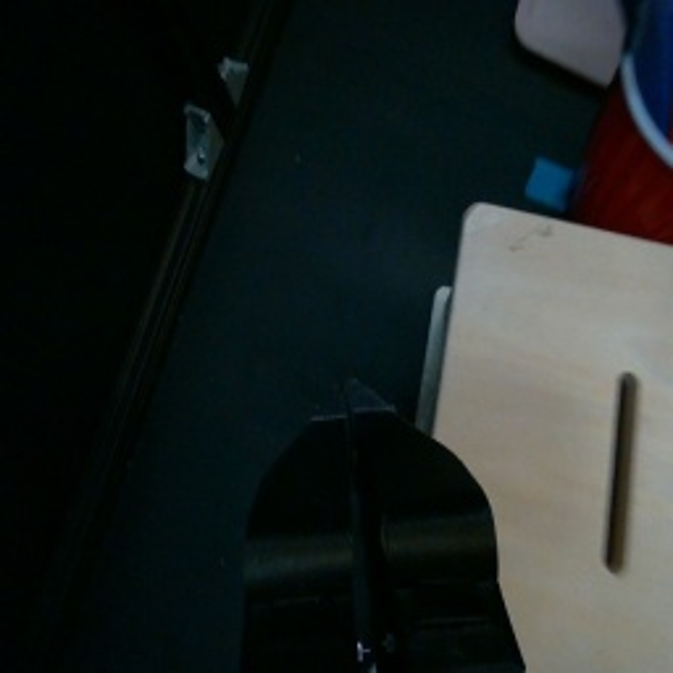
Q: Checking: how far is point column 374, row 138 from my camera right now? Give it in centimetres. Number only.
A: 31.2
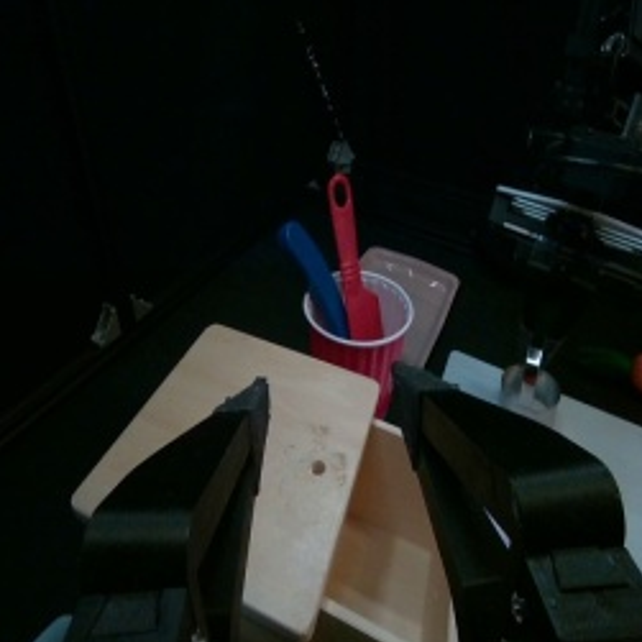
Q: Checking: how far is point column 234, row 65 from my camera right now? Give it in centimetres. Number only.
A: 55.2
